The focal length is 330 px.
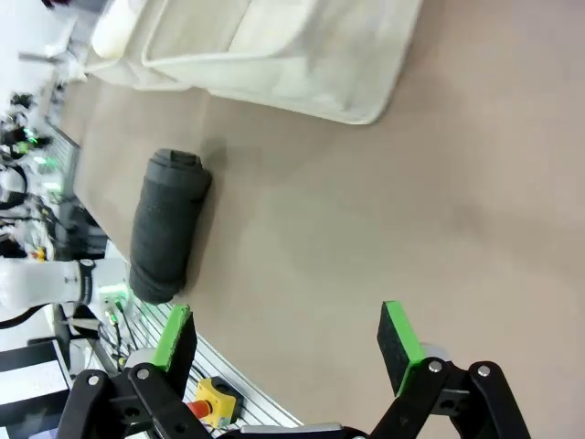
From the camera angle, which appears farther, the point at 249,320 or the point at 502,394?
the point at 249,320

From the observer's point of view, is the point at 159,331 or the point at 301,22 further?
the point at 159,331

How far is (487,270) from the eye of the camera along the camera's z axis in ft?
0.740

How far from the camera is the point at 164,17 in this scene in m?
0.347

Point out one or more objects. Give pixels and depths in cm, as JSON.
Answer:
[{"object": "dark grey rolled towel", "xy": [166, 224], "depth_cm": 38.6}]

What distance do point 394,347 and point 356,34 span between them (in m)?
0.227

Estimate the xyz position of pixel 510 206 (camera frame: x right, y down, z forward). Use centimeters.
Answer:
(16.7, -1.5, 21.6)

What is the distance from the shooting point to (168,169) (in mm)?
373

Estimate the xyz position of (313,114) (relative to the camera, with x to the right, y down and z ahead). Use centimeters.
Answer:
(2.1, -11.3, 32.2)

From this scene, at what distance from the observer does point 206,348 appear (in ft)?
2.125

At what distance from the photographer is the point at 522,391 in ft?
0.644

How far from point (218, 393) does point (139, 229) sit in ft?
1.183

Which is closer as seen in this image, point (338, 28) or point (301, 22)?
point (301, 22)

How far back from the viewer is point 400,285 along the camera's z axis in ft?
0.885

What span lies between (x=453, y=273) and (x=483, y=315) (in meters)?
0.042

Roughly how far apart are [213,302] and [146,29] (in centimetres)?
37.9

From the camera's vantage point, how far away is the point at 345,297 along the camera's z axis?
11.84 inches

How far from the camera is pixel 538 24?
19.0 cm
